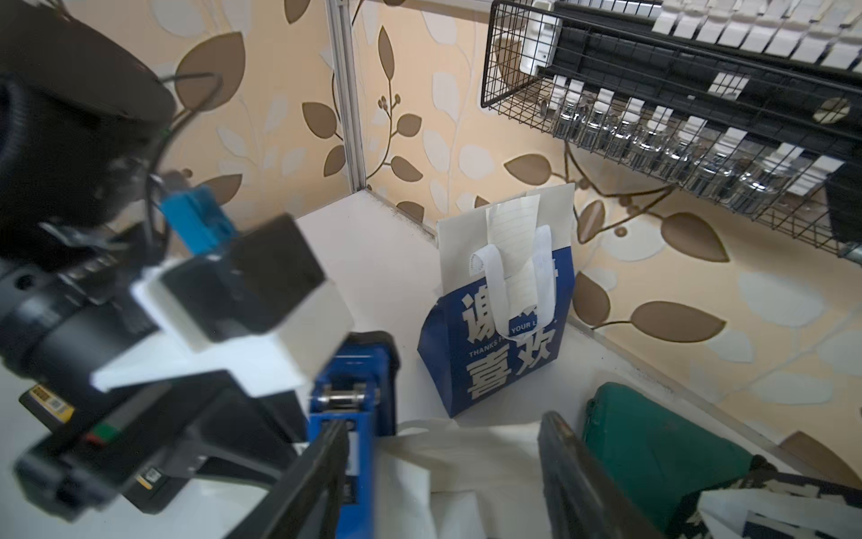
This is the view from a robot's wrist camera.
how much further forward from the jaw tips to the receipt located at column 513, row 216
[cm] About 25.8 cm.
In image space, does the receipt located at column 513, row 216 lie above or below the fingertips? Above.
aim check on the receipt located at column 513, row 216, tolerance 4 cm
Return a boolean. False
